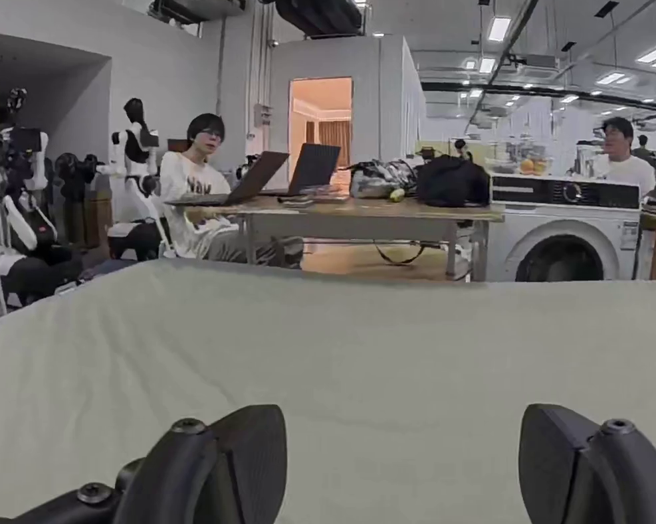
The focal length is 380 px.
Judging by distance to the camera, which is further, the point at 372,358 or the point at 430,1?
the point at 430,1

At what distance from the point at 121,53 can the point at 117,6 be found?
644mm

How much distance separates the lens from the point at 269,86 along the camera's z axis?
19.935 ft

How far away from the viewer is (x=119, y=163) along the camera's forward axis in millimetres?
3182

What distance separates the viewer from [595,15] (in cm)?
588.1

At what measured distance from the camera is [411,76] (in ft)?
20.711

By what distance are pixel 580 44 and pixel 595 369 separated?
9.260m

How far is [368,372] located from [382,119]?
5958 millimetres

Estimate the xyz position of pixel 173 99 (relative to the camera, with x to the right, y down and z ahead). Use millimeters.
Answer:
(-2359, -2329, 5028)

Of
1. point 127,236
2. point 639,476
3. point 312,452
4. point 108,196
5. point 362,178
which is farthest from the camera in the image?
point 108,196

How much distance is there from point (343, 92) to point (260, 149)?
1721 mm

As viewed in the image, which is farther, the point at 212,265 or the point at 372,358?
the point at 212,265

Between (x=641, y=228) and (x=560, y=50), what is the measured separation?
319.50 inches

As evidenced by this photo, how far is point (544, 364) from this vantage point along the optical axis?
491 mm

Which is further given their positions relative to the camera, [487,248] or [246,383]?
[487,248]

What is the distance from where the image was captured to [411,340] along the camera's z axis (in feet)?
2.031

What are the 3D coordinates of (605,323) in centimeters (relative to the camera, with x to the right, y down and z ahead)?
(53.6, 13.2, 60.0)

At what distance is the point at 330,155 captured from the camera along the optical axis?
5.226 ft

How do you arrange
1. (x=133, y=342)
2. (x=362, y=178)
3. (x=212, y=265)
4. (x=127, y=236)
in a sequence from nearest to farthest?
(x=133, y=342) → (x=212, y=265) → (x=362, y=178) → (x=127, y=236)

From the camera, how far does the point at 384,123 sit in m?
5.879

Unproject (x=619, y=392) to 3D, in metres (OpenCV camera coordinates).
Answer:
(0.380, 0.186, 0.384)

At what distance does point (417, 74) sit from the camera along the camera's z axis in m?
6.984

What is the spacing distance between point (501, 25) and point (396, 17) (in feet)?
8.441
